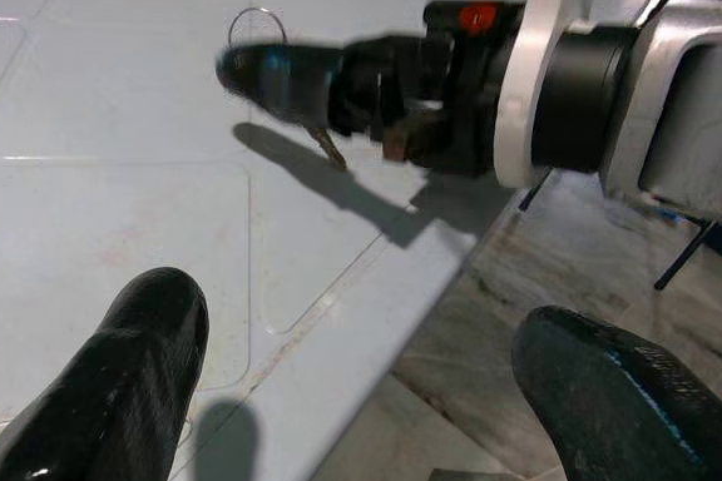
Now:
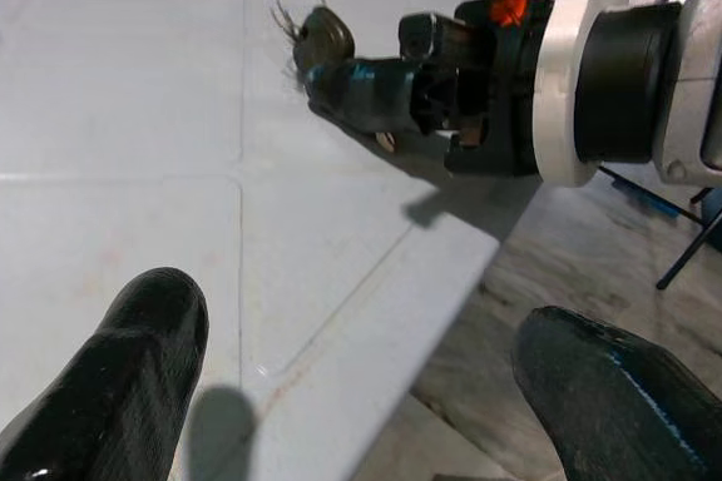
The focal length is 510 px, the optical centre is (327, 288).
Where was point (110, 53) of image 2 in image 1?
[127, 48]
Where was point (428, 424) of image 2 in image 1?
[427, 419]
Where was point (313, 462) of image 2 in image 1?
[315, 410]
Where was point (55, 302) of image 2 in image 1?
[82, 267]
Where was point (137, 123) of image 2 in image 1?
[153, 111]
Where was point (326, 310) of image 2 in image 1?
[327, 279]
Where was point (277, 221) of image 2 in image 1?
[283, 200]
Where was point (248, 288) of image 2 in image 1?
[256, 259]
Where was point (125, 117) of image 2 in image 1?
[142, 106]
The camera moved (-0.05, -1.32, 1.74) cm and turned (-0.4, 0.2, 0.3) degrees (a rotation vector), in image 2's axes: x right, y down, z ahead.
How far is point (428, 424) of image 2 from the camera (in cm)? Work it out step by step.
In image 1: (427, 419)
Lens distortion: small
Without the rotation = (427, 419) rotated by (0.4, -0.2, -0.3) degrees = (426, 415)
Disparity in y = 415 − 424 = -9 px, too small to triangulate
Depth by eye ≈ 92.2 cm
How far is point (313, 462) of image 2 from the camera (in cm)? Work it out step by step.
In image 1: (315, 410)
Lens distortion: small
Without the rotation = (315, 410) rotated by (0.4, -0.2, -0.3) degrees = (314, 406)
Disparity in y = 406 − 462 = -56 px
Pixels from centre = 406 − 288 = 118 px
Depth = (focal length × move down − pixels from centre × move ahead) / disparity = (510 × (-1.32) − 118 × 1.74) / (-56) = (-673.2 − 205.32) / (-56) = -878.52 / (-56) = 15.7 cm
